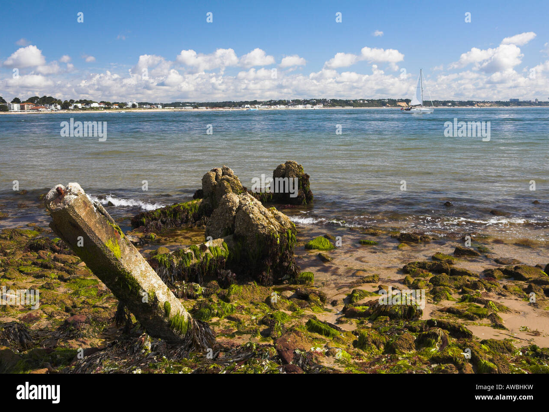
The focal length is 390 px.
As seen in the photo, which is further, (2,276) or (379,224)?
(379,224)

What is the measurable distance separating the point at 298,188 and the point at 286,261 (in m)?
7.17

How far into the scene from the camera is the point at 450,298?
6.79 m

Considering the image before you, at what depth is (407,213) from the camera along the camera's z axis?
13.2 m

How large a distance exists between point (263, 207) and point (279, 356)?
387cm

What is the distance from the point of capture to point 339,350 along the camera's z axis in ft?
16.0

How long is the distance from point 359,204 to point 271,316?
9480mm

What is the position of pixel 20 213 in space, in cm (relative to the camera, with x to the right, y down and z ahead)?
(-874, 26, 1341)

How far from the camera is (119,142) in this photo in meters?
39.9

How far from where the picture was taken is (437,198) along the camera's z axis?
50.4ft

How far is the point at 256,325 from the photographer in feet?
18.6

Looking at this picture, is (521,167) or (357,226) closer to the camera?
(357,226)

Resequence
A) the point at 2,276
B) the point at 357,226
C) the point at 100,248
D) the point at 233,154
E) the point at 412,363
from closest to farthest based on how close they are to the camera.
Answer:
the point at 100,248 → the point at 412,363 → the point at 2,276 → the point at 357,226 → the point at 233,154

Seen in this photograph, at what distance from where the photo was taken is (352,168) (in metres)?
22.5

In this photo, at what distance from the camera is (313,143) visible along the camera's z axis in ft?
123

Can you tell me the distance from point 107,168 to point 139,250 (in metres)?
15.9

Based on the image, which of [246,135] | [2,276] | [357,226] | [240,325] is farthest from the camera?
[246,135]

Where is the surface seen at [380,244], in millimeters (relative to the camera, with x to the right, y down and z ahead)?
(2774, 1009, 10178)

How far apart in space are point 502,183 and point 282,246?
591 inches

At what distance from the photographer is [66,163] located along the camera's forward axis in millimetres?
25696

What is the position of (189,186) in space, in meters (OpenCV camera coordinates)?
(-3.89, -0.90, 17.85)

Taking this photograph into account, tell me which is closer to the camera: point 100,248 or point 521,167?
point 100,248

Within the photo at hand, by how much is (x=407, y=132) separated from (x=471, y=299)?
155 ft
